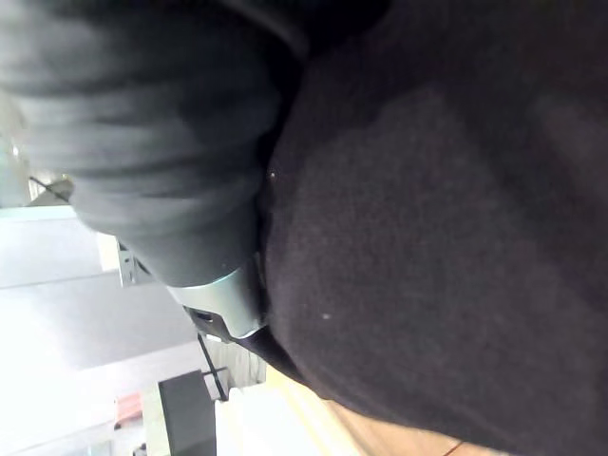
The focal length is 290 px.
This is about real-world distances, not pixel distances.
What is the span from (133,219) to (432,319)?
0.216 feet

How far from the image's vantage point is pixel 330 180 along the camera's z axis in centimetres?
6.3

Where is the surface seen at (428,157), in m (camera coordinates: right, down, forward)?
(0.025, -0.015, 0.054)

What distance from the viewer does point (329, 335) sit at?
0.07 meters

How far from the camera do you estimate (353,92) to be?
0.06 m

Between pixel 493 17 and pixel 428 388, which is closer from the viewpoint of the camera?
pixel 493 17

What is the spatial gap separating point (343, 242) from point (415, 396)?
4.1 centimetres

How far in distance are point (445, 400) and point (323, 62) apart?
7.9 cm

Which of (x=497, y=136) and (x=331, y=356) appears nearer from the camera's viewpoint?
(x=497, y=136)

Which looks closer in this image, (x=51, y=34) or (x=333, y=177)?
(x=51, y=34)

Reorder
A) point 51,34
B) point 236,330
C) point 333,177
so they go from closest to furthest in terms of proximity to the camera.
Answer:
1. point 51,34
2. point 333,177
3. point 236,330

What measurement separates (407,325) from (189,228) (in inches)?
2.03

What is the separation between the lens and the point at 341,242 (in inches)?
2.44

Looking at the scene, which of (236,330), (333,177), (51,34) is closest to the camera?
(51,34)

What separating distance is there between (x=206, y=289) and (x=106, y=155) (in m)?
0.04

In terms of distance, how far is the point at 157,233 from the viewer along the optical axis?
63mm

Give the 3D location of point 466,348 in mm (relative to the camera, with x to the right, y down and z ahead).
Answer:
(37, 24, 63)

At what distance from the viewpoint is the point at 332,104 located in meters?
0.06

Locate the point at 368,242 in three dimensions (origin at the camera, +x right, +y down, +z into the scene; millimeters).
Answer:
(15, 1, 60)

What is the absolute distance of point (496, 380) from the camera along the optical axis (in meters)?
0.06

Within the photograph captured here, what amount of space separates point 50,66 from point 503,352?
0.317ft

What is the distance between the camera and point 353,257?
6.2 cm

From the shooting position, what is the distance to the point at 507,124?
51mm
